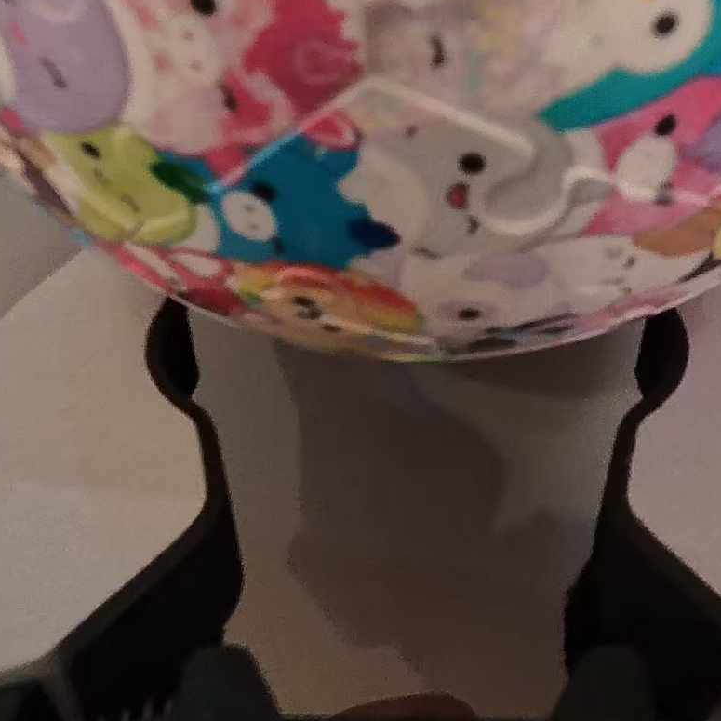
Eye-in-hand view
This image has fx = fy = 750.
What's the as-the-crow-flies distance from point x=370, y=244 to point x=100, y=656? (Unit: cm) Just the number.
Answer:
4.1
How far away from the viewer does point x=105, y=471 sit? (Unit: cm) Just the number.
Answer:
8.0
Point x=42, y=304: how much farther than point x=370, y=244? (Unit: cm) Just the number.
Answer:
4.7
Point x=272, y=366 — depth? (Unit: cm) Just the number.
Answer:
18.6
